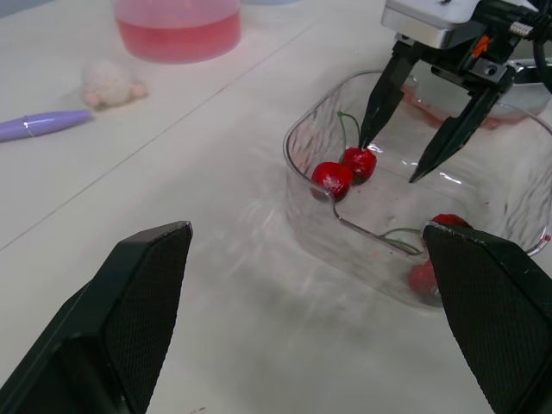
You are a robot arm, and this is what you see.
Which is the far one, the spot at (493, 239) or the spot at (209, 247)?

The spot at (209, 247)

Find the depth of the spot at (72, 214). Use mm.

About 263 millimeters

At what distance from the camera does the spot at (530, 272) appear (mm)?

About 66 millimeters

